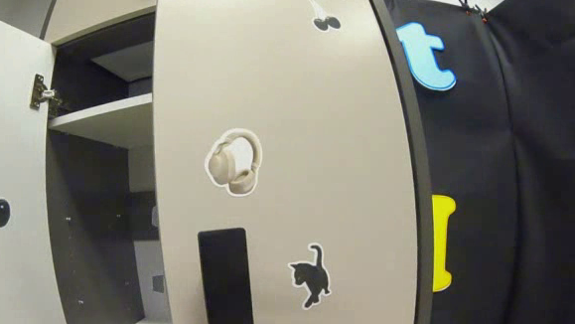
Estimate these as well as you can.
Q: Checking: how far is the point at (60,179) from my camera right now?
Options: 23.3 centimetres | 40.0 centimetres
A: 40.0 centimetres
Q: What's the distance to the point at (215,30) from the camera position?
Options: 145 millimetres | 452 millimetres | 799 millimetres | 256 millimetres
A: 256 millimetres
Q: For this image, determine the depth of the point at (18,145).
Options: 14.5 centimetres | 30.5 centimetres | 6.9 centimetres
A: 30.5 centimetres
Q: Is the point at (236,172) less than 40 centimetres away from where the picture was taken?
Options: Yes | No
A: Yes
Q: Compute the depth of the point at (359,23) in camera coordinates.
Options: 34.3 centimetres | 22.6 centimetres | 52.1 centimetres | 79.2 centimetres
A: 34.3 centimetres
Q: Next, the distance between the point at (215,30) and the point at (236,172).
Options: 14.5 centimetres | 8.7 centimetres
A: 14.5 centimetres
